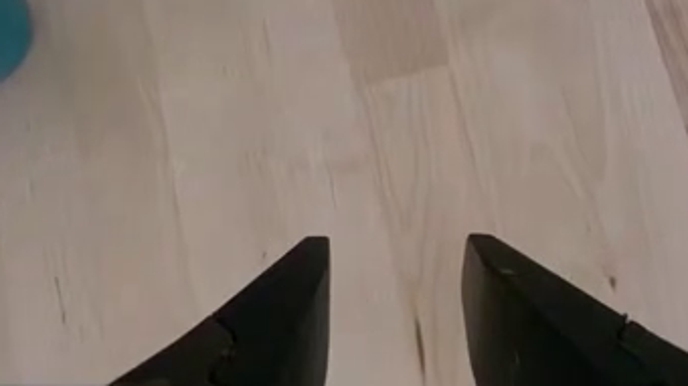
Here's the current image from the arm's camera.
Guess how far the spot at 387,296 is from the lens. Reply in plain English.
From where the picture was taken, the spot at 387,296 is about 29.7cm away.
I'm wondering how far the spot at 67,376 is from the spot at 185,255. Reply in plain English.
A straight line from the spot at 185,255 to the spot at 67,376 would be 7.9cm long.
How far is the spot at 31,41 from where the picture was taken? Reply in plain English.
From the viewpoint of this photo, the spot at 31,41 is 33.3cm away.
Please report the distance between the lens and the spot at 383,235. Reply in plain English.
The range from the camera to the spot at 383,235 is 30.0cm.
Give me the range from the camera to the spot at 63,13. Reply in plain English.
Measured from the camera, the spot at 63,13 is 33.3cm away.
